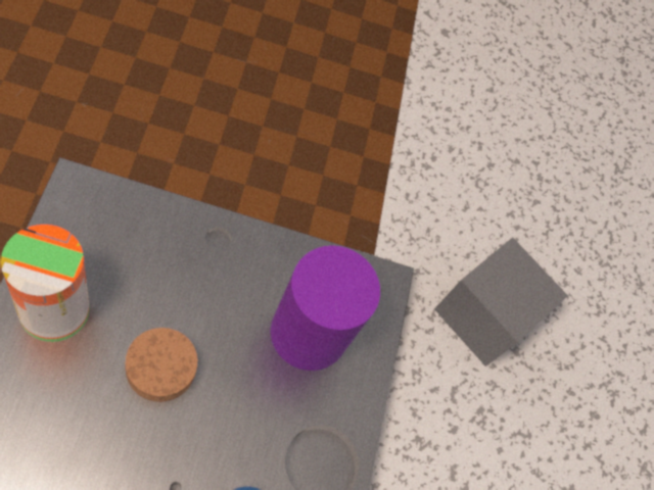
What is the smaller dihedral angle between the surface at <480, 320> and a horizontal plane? approximately 90 degrees
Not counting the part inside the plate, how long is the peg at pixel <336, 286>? approximately 5.9 centimetres
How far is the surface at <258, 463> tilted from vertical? approximately 90 degrees
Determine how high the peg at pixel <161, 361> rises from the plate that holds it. approximately 1.0 centimetres
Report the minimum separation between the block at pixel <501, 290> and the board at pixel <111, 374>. approximately 1.9 centimetres
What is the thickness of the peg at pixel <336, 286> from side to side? approximately 3.8 centimetres
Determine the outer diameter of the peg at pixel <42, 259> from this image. approximately 3.1 centimetres
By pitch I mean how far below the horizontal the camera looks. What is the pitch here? approximately 62 degrees
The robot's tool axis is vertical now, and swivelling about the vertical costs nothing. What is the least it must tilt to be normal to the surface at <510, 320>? approximately 0 degrees
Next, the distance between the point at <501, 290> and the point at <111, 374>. approximately 19.0 centimetres
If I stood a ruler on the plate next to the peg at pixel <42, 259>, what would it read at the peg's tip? approximately 5.6 centimetres
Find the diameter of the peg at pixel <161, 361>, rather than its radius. approximately 3.2 centimetres
